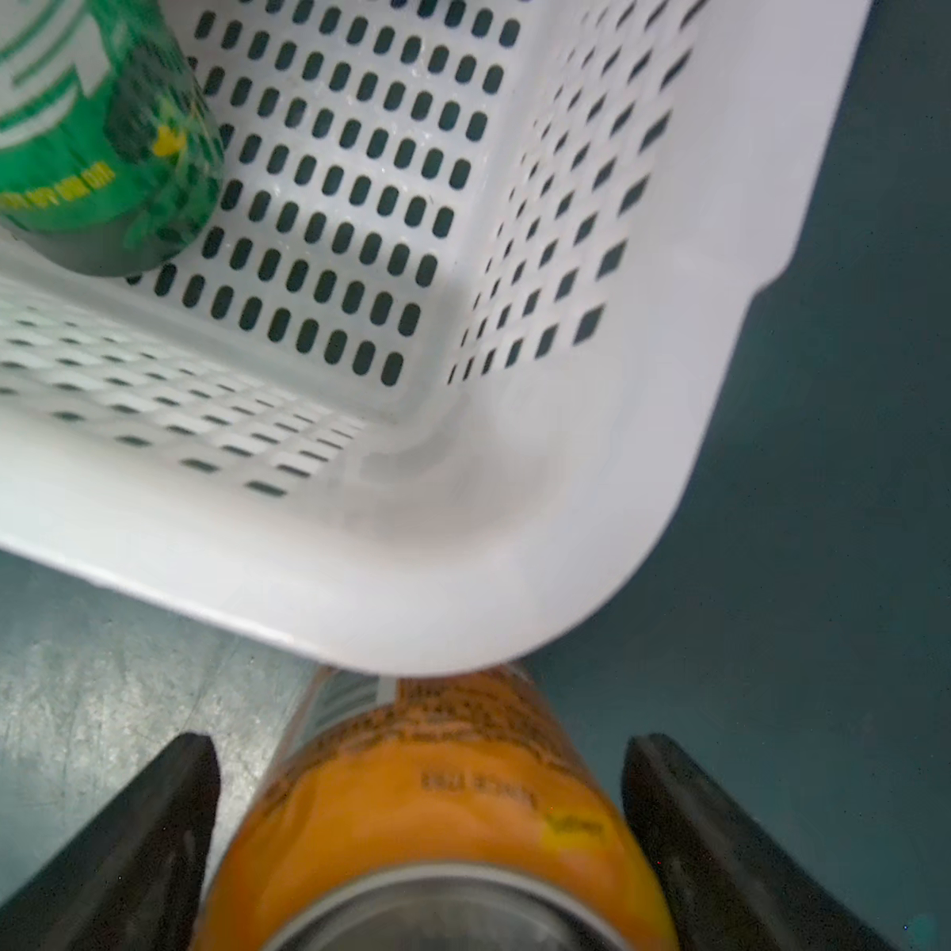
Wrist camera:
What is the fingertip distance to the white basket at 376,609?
Around 4.6cm, I'd say.
